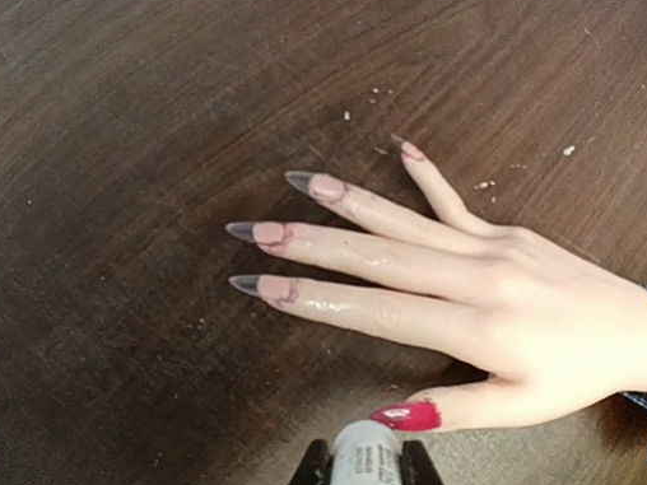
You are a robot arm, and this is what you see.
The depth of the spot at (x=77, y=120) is 19.9 cm.
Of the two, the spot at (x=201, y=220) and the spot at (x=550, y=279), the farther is the spot at (x=201, y=220).
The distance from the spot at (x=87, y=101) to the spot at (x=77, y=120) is 1.2 cm.
